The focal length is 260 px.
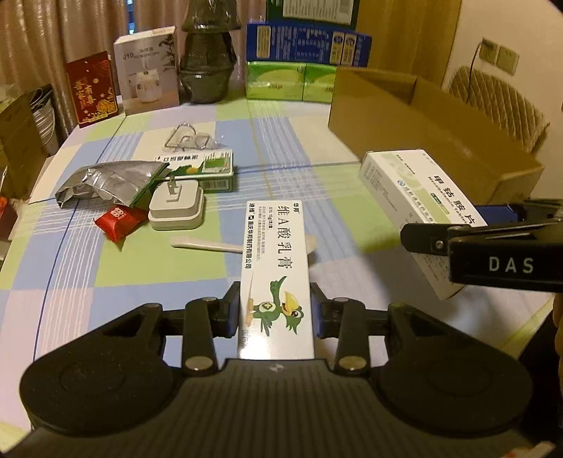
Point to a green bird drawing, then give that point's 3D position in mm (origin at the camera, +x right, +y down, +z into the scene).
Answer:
(269,315), at (-4, 46, 129)

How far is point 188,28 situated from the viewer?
15.68 inches

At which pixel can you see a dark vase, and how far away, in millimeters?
(208, 56), 455 millimeters

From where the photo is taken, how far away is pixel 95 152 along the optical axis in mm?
398

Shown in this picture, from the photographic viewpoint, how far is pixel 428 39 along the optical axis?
0.666 m

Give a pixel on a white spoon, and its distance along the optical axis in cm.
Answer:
[208, 245], 27.3 cm

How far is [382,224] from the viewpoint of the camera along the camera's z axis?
31.6 cm

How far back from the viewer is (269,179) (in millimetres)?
365

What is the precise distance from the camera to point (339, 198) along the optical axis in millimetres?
345

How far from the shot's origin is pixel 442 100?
0.408m

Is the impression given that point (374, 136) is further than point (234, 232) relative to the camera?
Yes

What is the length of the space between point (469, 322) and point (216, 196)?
34.5 centimetres

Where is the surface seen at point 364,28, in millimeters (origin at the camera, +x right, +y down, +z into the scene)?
(272, -610, 617)

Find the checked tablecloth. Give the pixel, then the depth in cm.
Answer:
[282, 141], 43.8 cm

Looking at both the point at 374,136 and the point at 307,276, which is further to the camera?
the point at 374,136

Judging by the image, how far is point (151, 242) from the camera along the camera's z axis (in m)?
0.274

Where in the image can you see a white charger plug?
[176,208]

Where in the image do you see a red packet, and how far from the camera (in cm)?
(121,218), 26.6 cm

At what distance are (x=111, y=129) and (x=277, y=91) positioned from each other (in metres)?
0.380

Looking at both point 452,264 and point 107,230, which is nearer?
point 452,264

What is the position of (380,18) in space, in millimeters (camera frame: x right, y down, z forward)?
(331, -653, 596)

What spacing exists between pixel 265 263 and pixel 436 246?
101 mm

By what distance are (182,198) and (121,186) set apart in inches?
3.09
